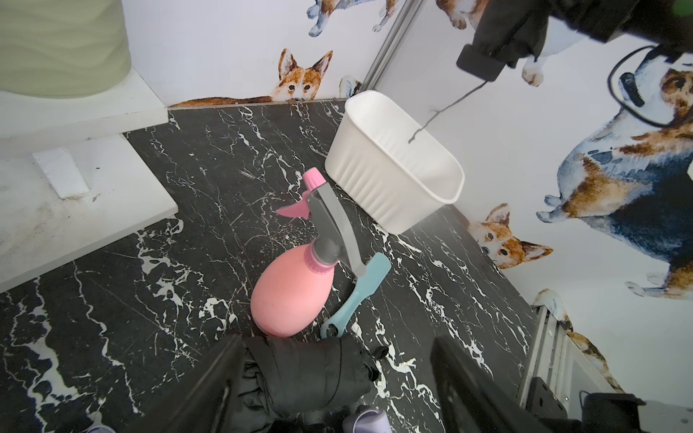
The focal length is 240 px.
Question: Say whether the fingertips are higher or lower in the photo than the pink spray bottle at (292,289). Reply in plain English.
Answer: The fingertips are lower in the photo.

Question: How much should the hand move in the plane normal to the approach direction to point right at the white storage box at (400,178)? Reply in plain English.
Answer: The alignment correction needed for the white storage box at (400,178) in the gripper's frame is 3.9 inches to the right and 1.6 inches down.

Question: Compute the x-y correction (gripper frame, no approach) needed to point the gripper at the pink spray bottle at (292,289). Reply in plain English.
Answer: To line the gripper up with the pink spray bottle at (292,289) in its own frame, it should move 1.8 inches to the left and 3.1 inches down.

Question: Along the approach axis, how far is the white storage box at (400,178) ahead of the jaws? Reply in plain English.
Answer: About 12.0 inches, forward only.

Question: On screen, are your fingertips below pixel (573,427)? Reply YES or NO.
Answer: NO.

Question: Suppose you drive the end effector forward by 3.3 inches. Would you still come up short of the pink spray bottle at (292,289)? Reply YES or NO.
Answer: YES

